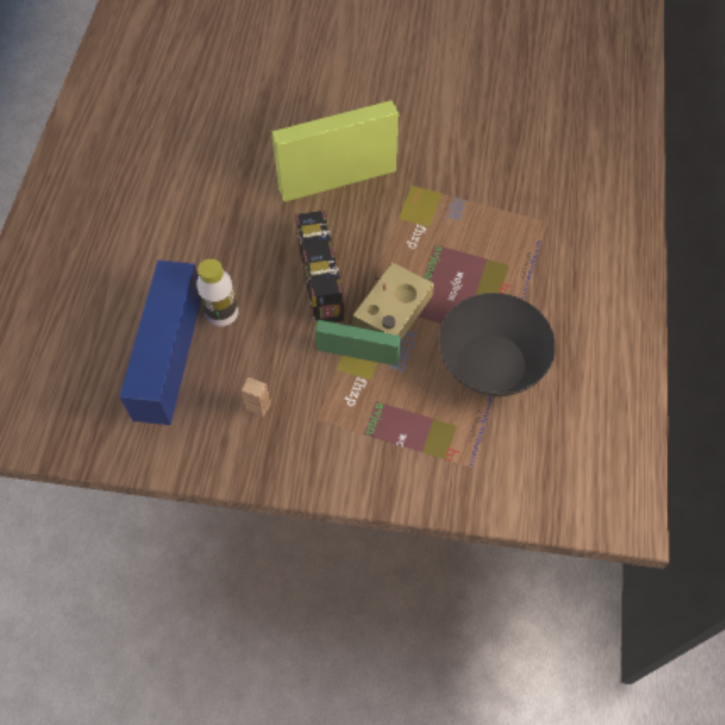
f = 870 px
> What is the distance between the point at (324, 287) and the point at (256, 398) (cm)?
approx. 17.5 centimetres
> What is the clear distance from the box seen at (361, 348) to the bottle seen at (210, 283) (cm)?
approx. 12.1 centimetres
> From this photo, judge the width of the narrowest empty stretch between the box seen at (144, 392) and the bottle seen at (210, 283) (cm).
approx. 1.0 centimetres
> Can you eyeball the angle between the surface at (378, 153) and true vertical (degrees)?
approx. 0 degrees
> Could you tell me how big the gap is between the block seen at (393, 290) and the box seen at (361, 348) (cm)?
approx. 0.8 centimetres
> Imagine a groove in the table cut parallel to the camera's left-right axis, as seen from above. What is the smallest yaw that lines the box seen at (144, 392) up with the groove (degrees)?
approx. 83 degrees
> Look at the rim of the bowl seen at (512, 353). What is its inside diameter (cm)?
approx. 14.8 centimetres
